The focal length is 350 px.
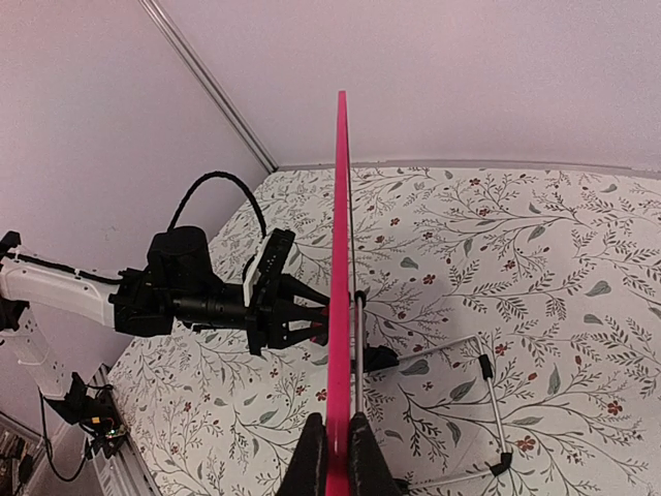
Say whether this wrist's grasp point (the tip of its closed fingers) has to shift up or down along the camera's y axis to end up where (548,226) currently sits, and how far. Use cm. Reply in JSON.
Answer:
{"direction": "up", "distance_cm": 7.8}

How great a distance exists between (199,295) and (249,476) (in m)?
0.236

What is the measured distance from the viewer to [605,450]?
0.205 meters

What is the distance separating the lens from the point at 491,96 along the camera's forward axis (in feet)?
1.504

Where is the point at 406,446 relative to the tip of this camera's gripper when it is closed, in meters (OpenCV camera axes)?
(0.073, 0.149, 0.217)

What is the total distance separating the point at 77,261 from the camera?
686mm

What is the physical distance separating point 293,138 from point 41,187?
62.7 centimetres

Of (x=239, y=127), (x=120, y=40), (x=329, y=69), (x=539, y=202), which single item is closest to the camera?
(x=539, y=202)

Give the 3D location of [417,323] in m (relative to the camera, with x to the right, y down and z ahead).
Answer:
(0.102, 0.093, 0.408)

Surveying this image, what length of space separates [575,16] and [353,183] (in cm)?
50.5

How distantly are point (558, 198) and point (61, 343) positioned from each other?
105.6 cm

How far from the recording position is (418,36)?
45.0cm

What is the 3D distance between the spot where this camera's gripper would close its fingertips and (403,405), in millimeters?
287

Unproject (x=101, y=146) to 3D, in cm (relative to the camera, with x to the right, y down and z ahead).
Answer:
(-54.8, -23.8, 68.8)

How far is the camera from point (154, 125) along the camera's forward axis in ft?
2.531

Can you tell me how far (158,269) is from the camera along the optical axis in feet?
1.193

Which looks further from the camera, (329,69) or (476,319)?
(329,69)

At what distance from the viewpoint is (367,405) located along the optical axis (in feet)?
1.200

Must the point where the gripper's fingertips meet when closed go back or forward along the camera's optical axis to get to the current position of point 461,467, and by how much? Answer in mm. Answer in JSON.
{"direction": "forward", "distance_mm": 176}

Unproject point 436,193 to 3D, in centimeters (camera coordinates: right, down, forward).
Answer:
(16.9, -8.6, 55.3)

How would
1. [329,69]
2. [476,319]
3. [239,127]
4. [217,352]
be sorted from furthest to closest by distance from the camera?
[239,127], [329,69], [217,352], [476,319]

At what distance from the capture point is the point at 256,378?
0.476m

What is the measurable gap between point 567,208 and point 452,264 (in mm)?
179

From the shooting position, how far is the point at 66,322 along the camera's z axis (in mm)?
675

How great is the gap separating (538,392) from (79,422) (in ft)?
2.440

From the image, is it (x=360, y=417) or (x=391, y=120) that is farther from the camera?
(x=391, y=120)
